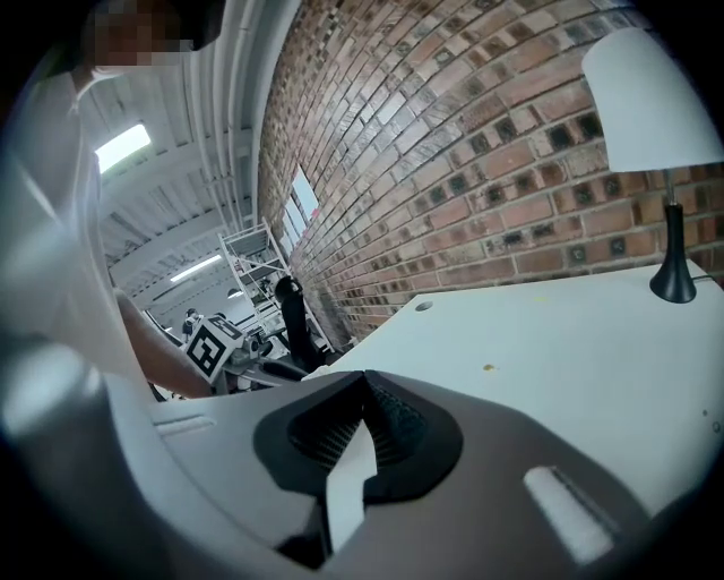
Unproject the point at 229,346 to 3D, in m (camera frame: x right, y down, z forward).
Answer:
(-0.170, 0.074, 0.176)

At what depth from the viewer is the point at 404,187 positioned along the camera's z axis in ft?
1.587

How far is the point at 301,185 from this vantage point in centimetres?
93.7

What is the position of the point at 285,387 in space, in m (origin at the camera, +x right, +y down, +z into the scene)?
(-0.037, 0.048, 0.070)

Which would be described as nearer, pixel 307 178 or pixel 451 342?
pixel 451 342

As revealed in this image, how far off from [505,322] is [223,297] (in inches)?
197.28

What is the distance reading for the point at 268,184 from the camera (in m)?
1.413

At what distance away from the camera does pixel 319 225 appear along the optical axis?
1005 mm

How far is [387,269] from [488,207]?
449mm

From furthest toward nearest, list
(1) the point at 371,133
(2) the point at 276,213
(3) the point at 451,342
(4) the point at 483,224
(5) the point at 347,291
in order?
(2) the point at 276,213, (5) the point at 347,291, (1) the point at 371,133, (4) the point at 483,224, (3) the point at 451,342

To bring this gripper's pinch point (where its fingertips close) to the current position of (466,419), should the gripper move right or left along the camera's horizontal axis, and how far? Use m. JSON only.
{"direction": "right", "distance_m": 0.043}

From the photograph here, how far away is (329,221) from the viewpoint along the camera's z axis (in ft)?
2.937

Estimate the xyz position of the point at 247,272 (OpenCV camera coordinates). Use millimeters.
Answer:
(-1404, -176, 1823)

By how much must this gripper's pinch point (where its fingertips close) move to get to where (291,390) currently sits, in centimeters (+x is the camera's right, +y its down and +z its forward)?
(-2.6, -0.6, -3.9)

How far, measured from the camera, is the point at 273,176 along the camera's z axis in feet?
4.077

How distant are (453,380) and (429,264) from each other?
40.5 cm

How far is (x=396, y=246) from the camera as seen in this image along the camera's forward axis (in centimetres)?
62.8

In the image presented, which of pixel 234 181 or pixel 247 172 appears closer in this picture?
pixel 234 181

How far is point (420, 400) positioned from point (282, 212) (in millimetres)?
1734

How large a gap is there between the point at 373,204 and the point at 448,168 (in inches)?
12.14

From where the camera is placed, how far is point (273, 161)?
111.4 cm

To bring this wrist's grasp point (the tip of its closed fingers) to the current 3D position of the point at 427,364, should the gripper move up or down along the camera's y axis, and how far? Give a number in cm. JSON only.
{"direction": "down", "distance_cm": 8.8}

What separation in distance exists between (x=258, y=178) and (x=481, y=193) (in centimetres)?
223.3

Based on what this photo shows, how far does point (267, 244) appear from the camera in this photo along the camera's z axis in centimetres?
251.4

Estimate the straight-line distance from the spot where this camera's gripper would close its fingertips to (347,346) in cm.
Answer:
171.2

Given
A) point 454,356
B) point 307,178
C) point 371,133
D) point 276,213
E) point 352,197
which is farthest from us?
point 276,213
